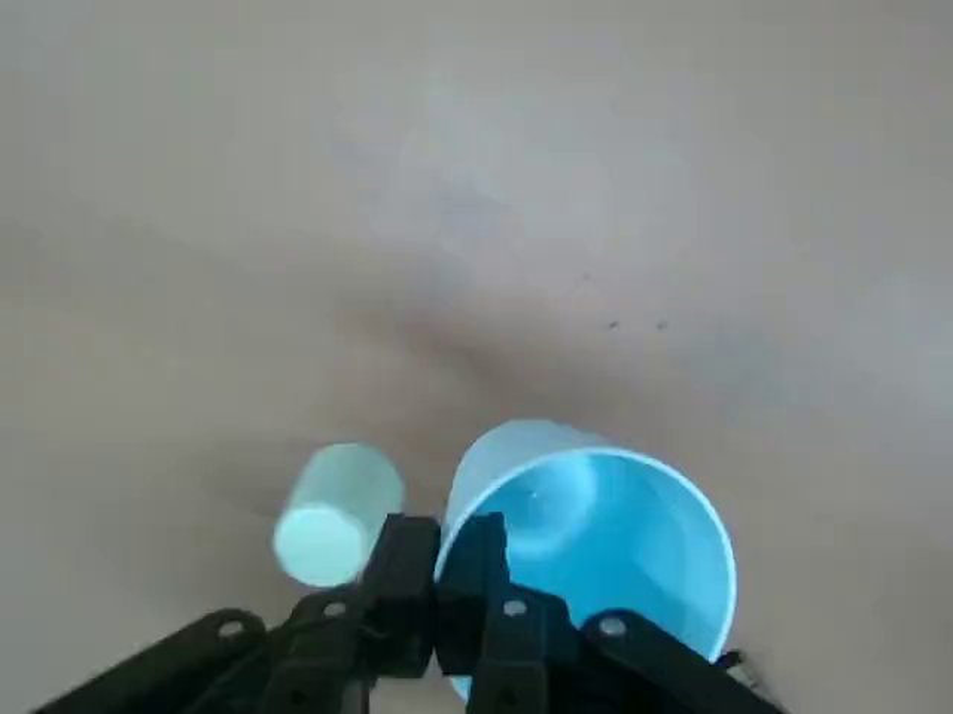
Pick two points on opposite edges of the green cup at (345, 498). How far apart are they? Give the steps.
Real span ≈ 10.3 cm
Endpoints: (295, 577), (377, 450)
Span in the image = √((377 − 295)² + (577 − 450)²) = 151 px
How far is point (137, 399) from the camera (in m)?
0.414
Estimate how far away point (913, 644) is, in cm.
43.3
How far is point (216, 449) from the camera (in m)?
0.420
